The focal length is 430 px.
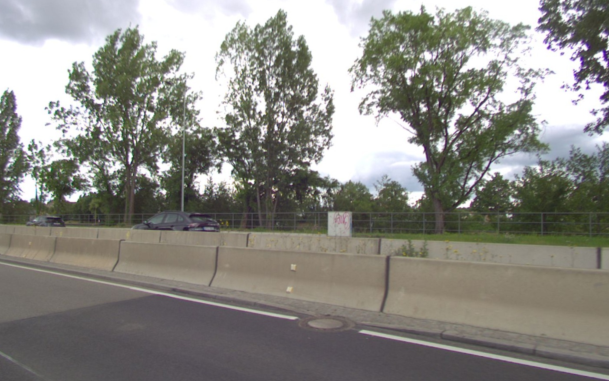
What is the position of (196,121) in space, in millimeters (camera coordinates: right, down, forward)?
(-11741, -7254, 46565)

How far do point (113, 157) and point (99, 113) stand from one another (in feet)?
34.4

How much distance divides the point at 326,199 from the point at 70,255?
95.4 ft

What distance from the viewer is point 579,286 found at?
485 cm

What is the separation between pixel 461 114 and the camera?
109 ft

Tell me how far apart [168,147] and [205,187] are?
7611mm

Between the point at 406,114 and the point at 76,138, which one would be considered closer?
the point at 406,114

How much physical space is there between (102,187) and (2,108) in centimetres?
2793

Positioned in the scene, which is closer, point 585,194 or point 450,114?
point 585,194

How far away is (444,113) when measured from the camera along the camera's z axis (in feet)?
93.7

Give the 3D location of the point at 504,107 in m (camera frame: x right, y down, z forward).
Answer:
(14.13, -5.73, 32.28)

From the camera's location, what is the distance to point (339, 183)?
38.2 m

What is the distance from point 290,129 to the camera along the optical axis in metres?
39.7

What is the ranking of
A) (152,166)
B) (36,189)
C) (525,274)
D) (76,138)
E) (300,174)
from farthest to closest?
1. (36,189)
2. (152,166)
3. (76,138)
4. (300,174)
5. (525,274)

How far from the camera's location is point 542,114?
2743 centimetres

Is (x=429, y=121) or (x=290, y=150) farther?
(x=290, y=150)

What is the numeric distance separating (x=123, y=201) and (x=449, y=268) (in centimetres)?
5273

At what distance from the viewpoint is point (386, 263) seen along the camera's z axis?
6077mm

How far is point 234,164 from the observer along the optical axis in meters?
36.9

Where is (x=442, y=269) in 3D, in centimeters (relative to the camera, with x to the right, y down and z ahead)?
(176, 98, 568)

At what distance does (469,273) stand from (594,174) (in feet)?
95.7

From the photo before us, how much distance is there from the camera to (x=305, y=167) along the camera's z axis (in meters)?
34.1

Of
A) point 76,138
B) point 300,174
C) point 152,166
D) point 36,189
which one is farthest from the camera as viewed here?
point 36,189
